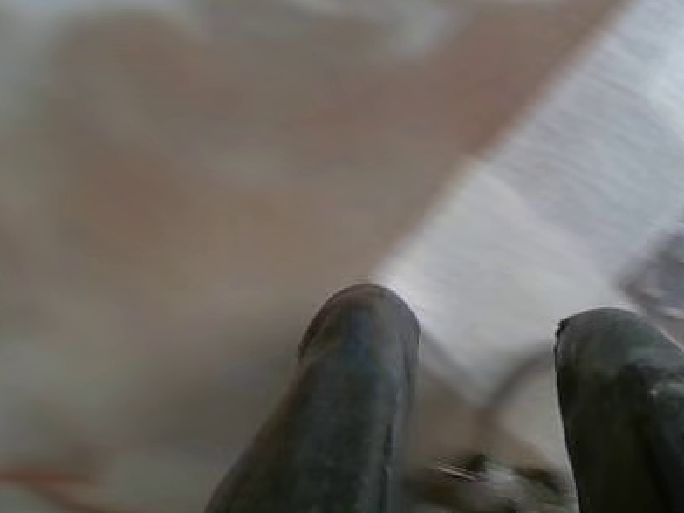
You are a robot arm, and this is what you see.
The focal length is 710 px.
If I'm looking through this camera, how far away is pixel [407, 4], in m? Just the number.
0.11
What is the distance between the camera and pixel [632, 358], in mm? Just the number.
74
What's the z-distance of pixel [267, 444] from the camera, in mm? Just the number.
64
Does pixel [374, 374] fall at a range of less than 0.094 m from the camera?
yep
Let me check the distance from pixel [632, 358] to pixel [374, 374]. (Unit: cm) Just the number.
3
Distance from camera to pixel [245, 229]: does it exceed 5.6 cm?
yep
